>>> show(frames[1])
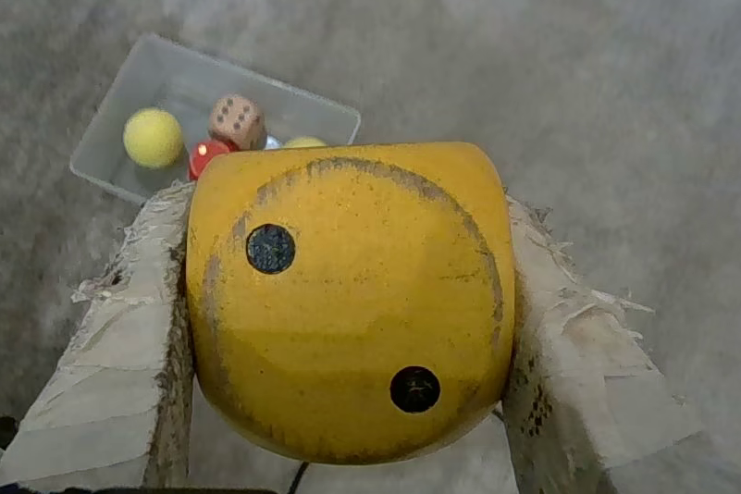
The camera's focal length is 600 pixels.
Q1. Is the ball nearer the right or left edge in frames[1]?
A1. left

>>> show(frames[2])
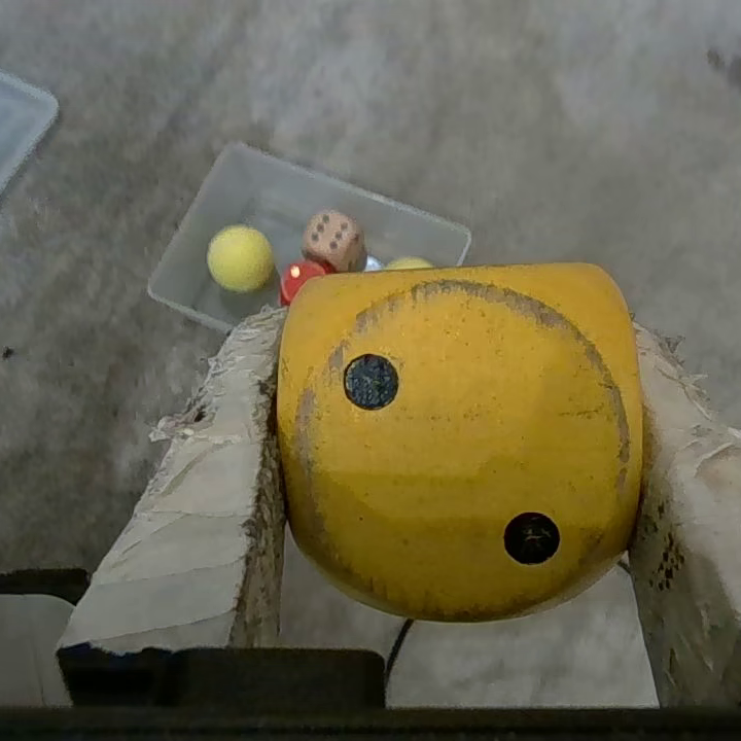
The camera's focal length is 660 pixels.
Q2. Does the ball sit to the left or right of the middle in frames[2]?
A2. left

